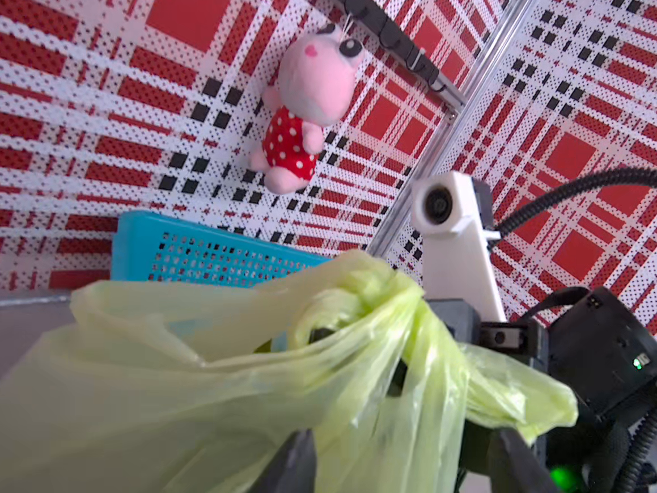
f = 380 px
how far away is the knot at [356, 299] from the camera in this shot
=> Somewhere near 0.142 metres.
Depth to pixel [651, 264], please.
=> 0.570 metres, roughly.
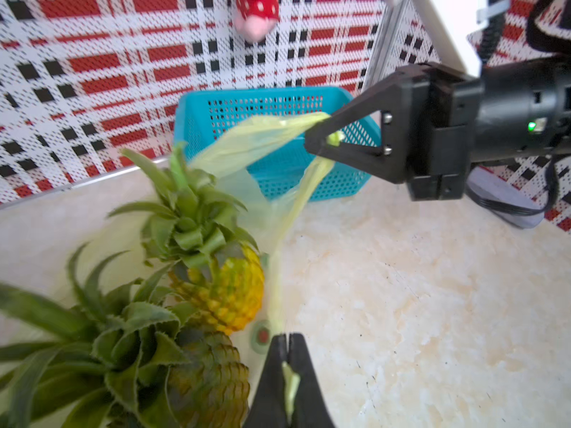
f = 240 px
how far away is pixel [419, 237] from the camera in this shot
=> Somewhere near 0.427 metres.
Depth to pixel [335, 79], please.
=> 0.684 metres, roughly.
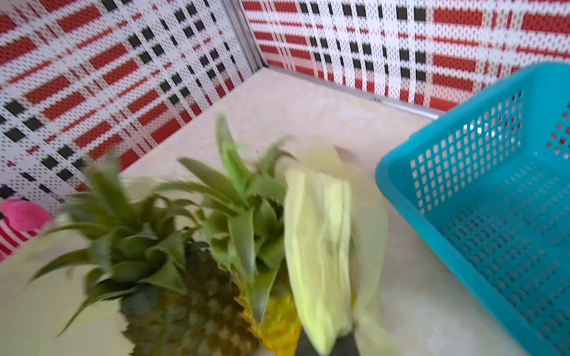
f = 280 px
how far away is pixel [498, 199] from the camera in this shot
=> Somewhere near 0.314 metres.
Depth to pixel [282, 321], please.
=> 0.210 metres, roughly.
